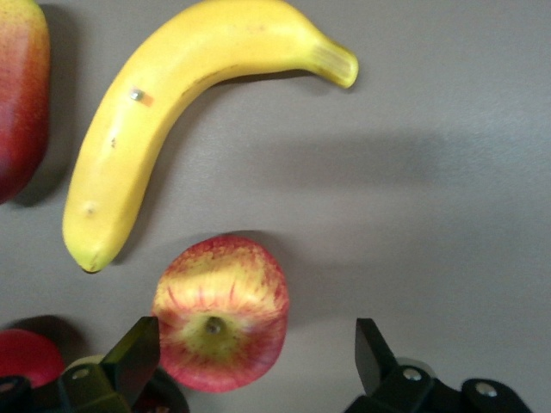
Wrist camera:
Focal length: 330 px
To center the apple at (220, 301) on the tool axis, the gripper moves 1 in left and 1 in up.
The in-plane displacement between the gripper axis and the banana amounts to 1 in left and 6 in up.
